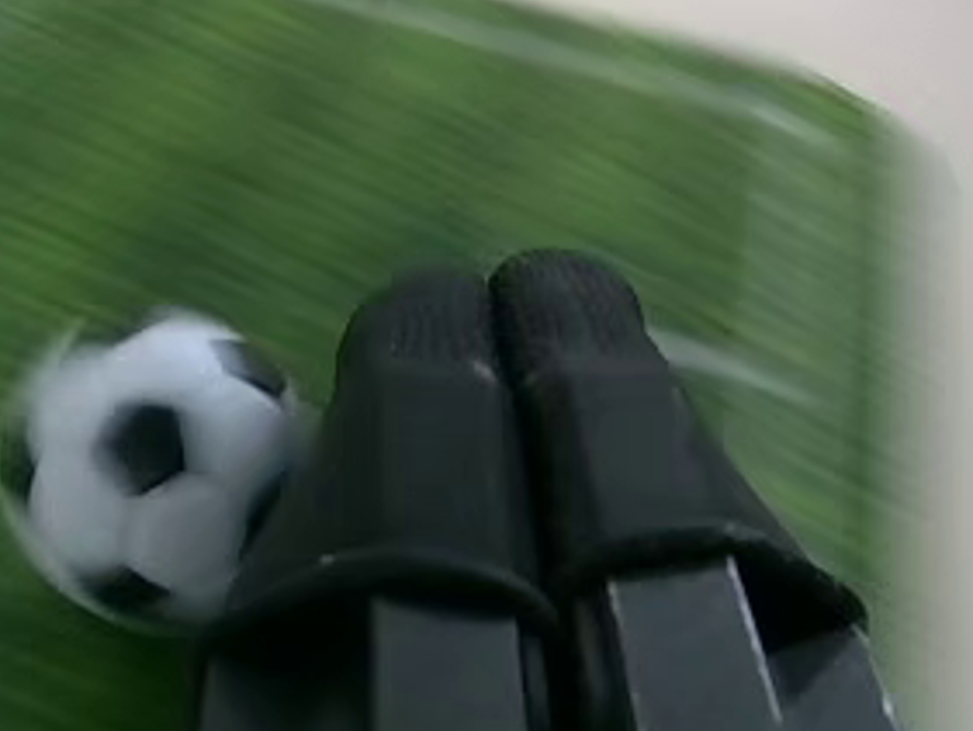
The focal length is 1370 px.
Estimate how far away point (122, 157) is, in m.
0.16
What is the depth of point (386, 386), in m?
0.08
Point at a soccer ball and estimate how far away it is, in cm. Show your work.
Position in the image: (150, 448)
Opposite edges: (69, 594), (207, 319)
Span in the image = sqrt((207 - 69)^2 + (594 - 319)^2) = 308 px
Real span ≈ 2.3 cm
Distance from the camera = focal length * real span / span in the image = 1370 * 2.3 / 308 = 10.2 cm
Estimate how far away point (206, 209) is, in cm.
15.6
